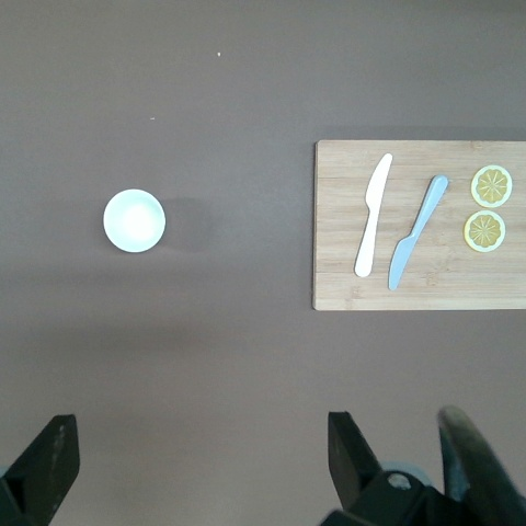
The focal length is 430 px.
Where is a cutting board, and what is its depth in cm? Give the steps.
Pixel: (448, 276)
Edge pixels: (432, 141), (432, 309)
Apparent size = 309 − 141 = 168 px
Real size ≈ 23.6 cm
Depth = focal length × real size ÷ apparent size = 430 × 23.6 ÷ 168 = 60.4 cm
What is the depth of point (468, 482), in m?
0.098
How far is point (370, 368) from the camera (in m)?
0.621
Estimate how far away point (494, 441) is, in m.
0.635
